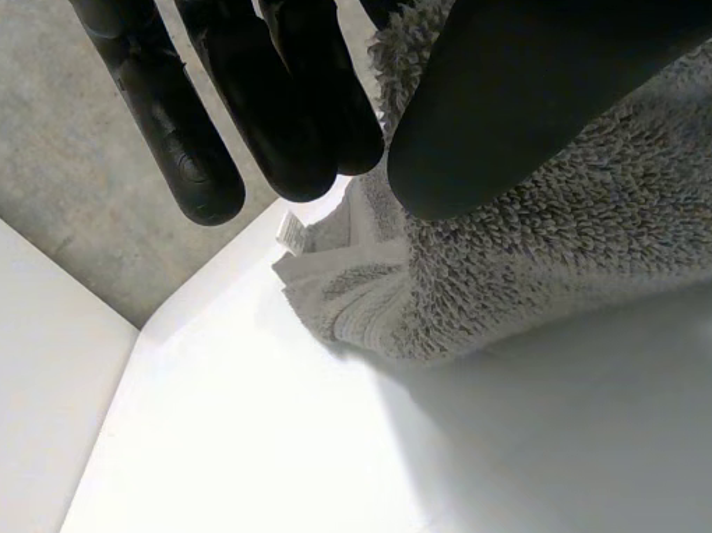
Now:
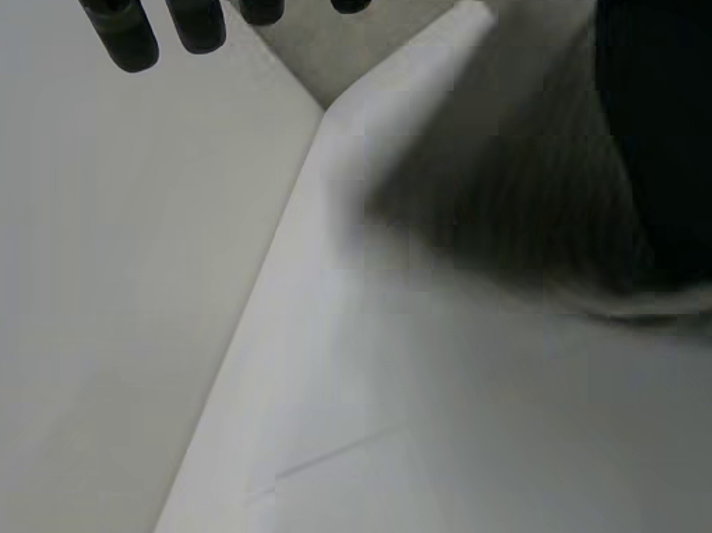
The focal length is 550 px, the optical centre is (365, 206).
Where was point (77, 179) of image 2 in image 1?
out of view
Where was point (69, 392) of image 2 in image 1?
out of view
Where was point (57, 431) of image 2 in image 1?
out of view
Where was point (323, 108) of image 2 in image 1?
[136, 327]
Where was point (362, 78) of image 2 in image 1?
[174, 294]
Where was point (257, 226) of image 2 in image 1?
[52, 494]
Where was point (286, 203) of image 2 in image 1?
[90, 453]
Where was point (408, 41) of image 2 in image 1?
[214, 255]
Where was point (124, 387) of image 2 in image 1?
out of view
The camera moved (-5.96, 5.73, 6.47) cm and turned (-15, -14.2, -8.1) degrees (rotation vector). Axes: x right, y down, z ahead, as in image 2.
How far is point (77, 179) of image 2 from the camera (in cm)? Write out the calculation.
In image 1: out of view, so can't triangulate
Estimated depth ≈ 34.6 cm
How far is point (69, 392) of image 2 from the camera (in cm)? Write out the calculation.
In image 1: out of view, so can't triangulate
Estimated depth ≈ 28.4 cm
